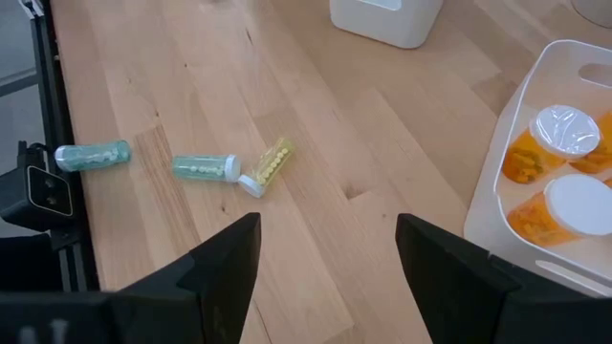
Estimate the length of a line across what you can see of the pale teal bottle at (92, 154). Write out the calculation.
Physical size: about 2.5 cm
Endpoints: (92, 145), (94, 168)
Size in the image = sqrt((94 - 92)^2 + (168 - 145)^2) = 23 px
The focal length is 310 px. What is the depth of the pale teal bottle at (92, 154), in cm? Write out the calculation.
Depth = focal length * physical size / size in the image = 310 * 2.5 / 23 = 33.7 cm
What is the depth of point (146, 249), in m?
0.29
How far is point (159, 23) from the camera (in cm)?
41.7
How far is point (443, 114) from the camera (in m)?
0.34
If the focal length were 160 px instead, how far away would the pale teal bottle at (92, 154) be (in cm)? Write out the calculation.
Depth = focal length * physical size / size in the image = 160 * 2.5 / 23 = 17.4 cm
